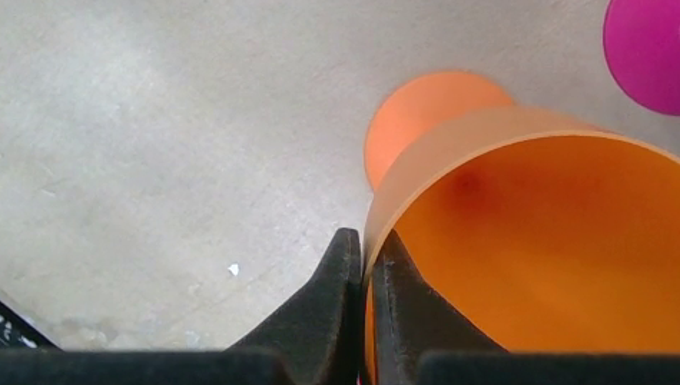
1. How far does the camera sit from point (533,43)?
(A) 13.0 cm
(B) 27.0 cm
B
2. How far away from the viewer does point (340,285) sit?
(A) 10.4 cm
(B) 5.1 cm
A
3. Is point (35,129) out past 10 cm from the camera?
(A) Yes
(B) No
A
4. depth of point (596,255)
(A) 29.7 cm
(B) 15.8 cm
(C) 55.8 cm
B
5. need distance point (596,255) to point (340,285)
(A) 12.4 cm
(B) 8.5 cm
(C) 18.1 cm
B
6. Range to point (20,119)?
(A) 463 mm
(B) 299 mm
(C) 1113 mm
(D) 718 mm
B
